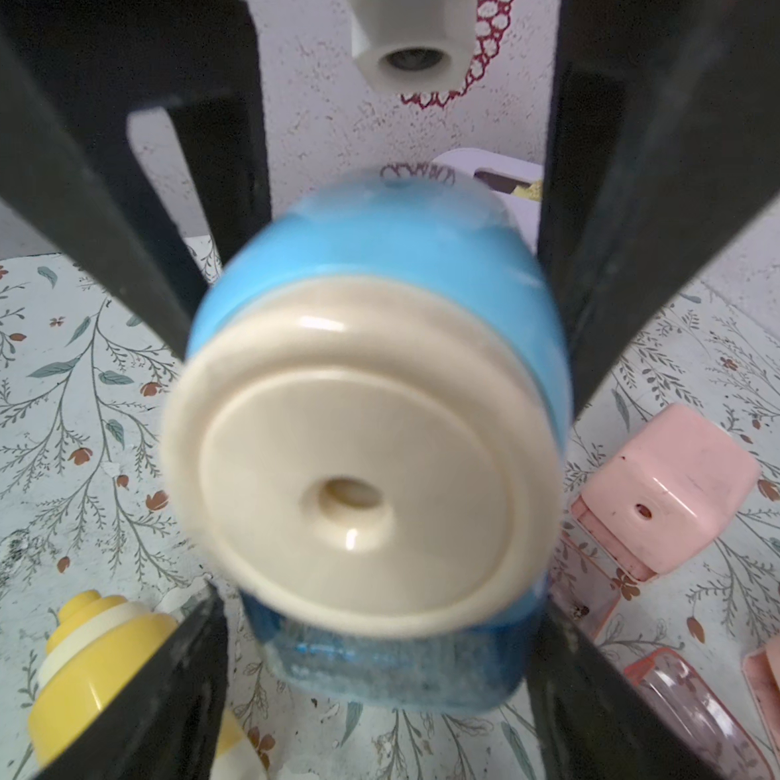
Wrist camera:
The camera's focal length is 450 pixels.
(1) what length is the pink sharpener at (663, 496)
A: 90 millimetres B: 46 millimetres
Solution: A
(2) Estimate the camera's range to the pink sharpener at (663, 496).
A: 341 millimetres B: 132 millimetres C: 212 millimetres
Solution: C
